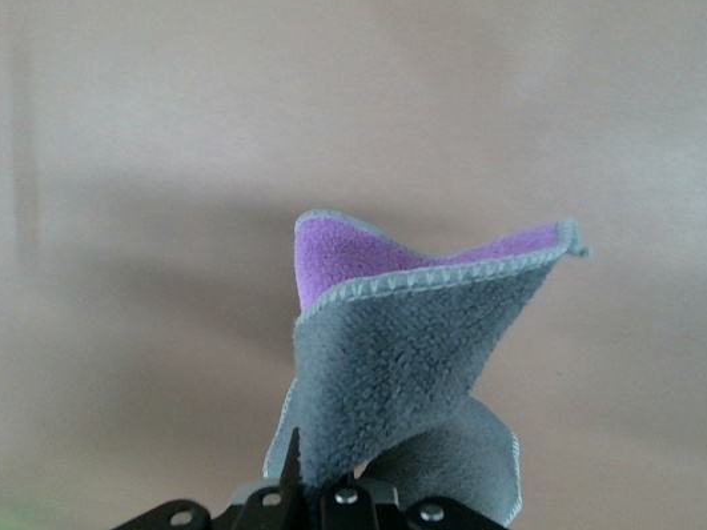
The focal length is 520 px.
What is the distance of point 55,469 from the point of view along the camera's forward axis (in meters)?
0.641

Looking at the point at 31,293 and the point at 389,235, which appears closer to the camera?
the point at 389,235

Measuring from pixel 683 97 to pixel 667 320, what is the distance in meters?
0.179

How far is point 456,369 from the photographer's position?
0.151 meters

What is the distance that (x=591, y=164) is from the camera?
1.393 ft

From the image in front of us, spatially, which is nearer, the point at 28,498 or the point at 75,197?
the point at 75,197

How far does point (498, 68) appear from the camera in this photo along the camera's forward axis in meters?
0.434

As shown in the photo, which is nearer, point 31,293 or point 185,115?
point 185,115

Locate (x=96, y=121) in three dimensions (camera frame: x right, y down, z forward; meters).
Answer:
(-0.275, -0.153, 0.549)

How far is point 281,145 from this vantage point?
0.496 m

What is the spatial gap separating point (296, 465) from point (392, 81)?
0.394 metres

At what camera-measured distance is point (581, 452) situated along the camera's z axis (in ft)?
1.511

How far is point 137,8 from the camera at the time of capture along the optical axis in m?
0.517

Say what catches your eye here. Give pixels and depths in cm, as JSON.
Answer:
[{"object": "towel", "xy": [416, 349], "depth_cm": 14.9}]

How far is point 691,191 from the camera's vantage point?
407 mm

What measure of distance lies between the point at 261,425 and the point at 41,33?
0.482 m

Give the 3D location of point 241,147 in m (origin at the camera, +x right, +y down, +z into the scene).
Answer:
(-0.110, -0.116, 0.507)

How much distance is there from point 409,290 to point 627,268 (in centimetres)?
35.5
